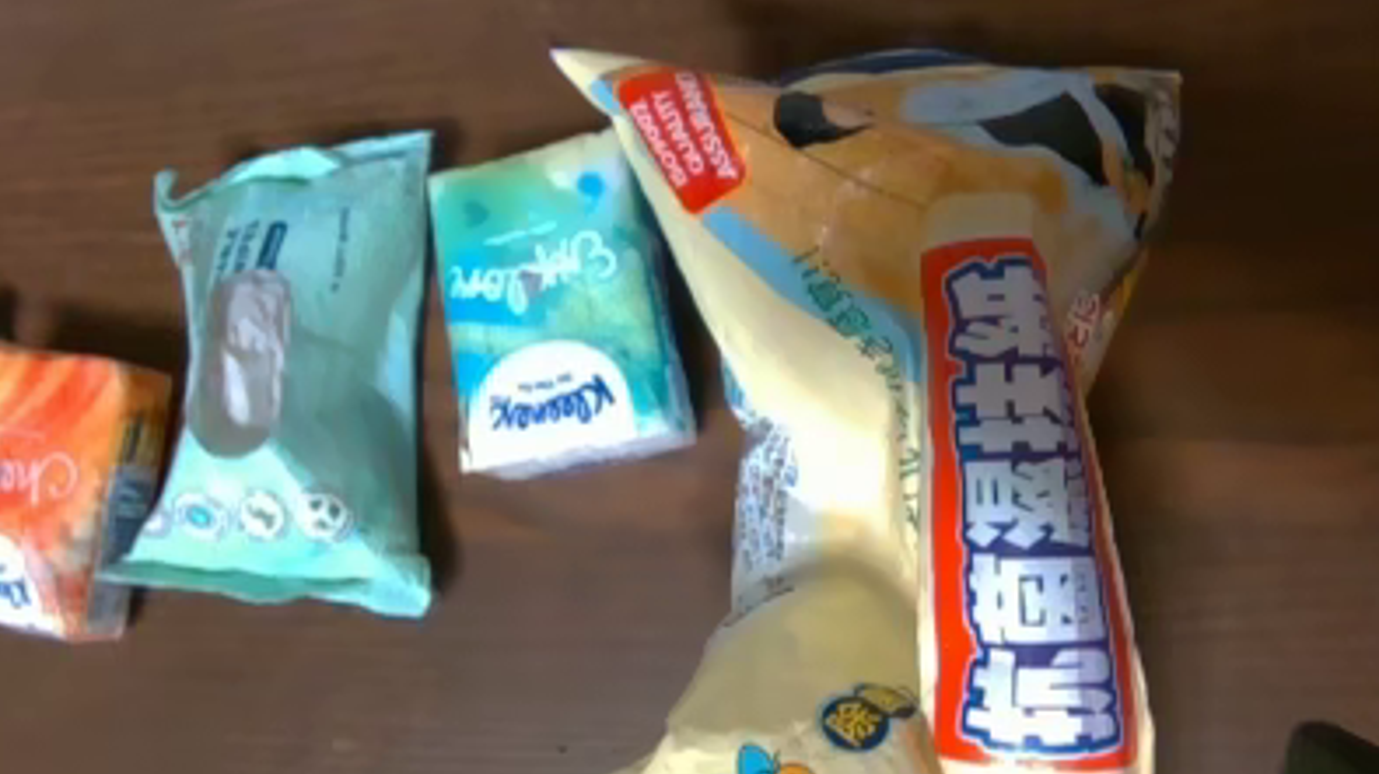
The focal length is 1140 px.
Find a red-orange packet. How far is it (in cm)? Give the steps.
Pixel: (57, 415)
Edge pixels: (19, 627), (74, 356)
Size in the image = sqrt((74 - 19)^2 + (627 - 356)^2) = 277 px
Physical size: about 7.1 cm
Distance from the camera = focal length * physical size / size in the image = 1140 * 7.1 / 277 = 29.2 cm
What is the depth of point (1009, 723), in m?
0.176
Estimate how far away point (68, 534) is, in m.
0.290
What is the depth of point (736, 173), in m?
0.199
